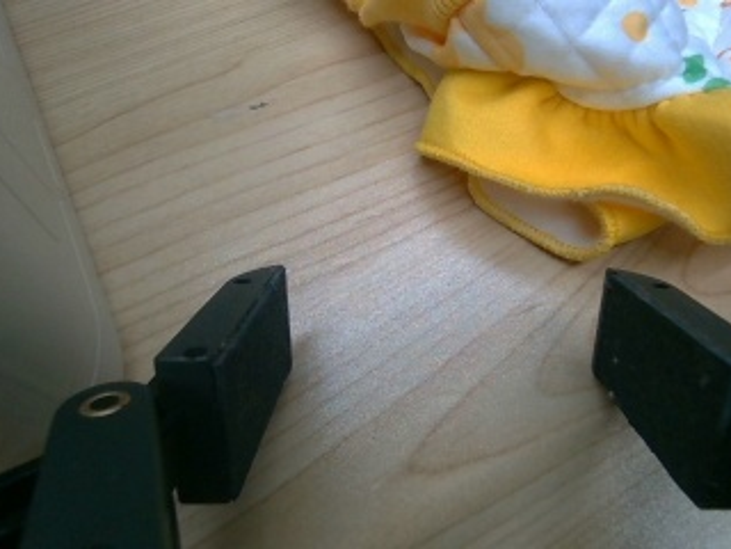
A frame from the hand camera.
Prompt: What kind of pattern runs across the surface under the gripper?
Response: Light wood grain

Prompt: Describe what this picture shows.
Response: A black two-fingered gripper is open over a pale wooden surface, with a yellow and white piece of fabric lying at the upper right.

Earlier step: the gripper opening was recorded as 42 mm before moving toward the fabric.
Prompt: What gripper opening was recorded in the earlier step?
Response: The recorded gripper opening was 42 mm.

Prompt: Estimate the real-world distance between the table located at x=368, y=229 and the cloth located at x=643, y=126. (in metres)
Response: My estimate is 0.068 m.

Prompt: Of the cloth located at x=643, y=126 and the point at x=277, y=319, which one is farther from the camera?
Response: The cloth located at x=643, y=126 lies farther out.

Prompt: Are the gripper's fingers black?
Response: Yes, the gripper's fingers are black.

